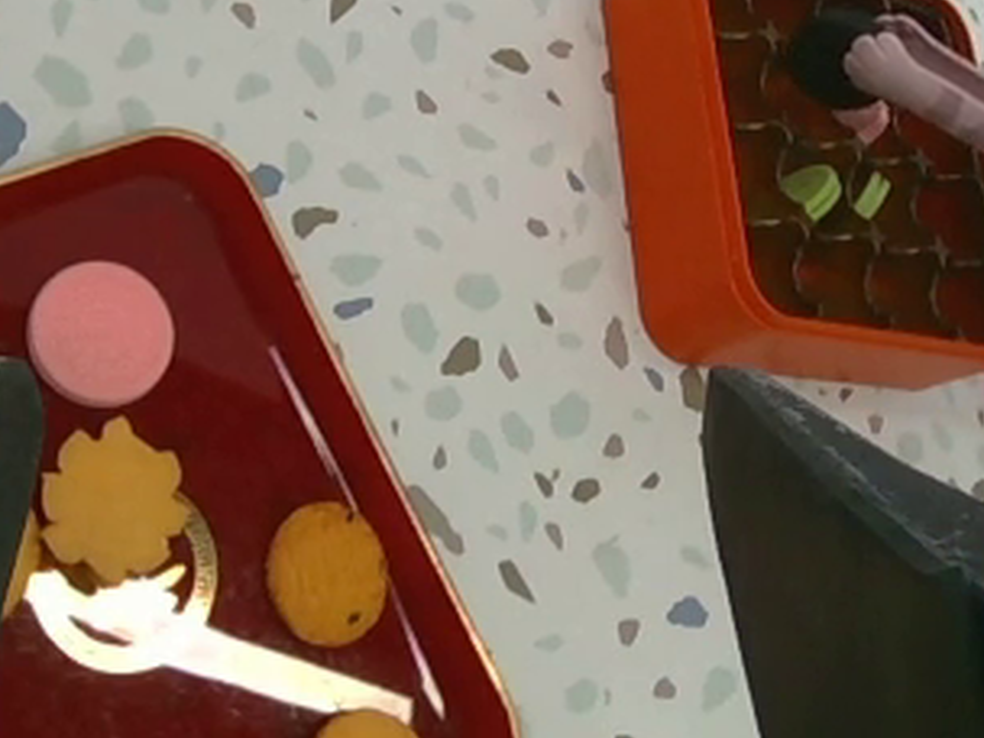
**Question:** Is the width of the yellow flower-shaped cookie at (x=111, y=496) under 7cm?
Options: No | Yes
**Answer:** Yes

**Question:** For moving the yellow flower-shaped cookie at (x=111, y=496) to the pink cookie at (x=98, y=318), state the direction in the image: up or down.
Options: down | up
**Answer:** up

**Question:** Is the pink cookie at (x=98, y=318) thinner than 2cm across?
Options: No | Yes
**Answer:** No

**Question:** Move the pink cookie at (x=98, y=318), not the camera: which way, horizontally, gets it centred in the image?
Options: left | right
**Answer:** right

